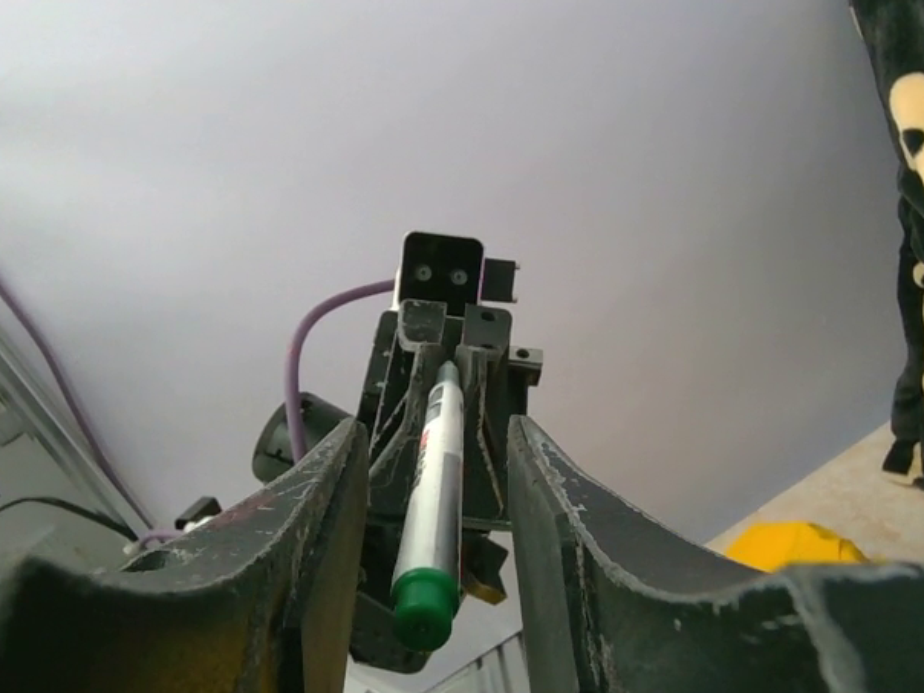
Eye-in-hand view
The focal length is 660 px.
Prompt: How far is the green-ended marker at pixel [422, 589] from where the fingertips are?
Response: 50 millimeters.

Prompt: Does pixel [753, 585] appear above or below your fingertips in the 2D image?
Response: Below.

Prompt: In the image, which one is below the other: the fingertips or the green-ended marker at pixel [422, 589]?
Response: The green-ended marker at pixel [422, 589].

